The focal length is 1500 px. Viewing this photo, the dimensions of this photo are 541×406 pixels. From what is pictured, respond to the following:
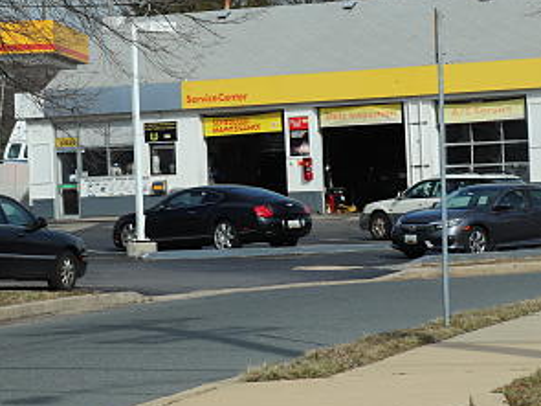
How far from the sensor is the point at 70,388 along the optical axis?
12.3 m

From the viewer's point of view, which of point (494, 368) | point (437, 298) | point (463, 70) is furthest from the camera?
point (463, 70)

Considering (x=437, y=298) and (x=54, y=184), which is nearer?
(x=437, y=298)

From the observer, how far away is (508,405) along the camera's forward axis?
29.5 ft

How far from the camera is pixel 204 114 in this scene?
50.8 meters

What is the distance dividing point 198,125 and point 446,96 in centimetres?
879

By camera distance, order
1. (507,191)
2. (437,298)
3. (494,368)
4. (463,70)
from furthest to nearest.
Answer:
(463,70) > (507,191) > (437,298) > (494,368)

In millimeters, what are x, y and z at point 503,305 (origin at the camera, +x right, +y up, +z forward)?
(2689, -1185, 17400)

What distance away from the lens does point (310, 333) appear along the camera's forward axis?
1611cm

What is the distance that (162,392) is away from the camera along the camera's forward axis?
12.0 metres

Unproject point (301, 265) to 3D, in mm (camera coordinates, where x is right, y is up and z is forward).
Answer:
(595, -1190, 28750)

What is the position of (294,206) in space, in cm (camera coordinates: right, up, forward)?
(54, -8, 3383)

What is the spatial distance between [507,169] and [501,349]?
3571cm

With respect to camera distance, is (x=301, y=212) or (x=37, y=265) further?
(x=301, y=212)

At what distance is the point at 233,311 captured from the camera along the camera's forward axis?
1929cm

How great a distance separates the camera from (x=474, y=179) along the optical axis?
119 feet

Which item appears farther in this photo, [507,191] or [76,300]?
[507,191]

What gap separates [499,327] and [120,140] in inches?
1499

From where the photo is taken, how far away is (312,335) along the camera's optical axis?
52.2ft

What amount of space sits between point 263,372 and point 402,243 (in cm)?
1736

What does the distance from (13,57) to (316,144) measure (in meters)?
28.6

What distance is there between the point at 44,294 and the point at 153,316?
331cm

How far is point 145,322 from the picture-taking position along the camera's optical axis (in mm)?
18254
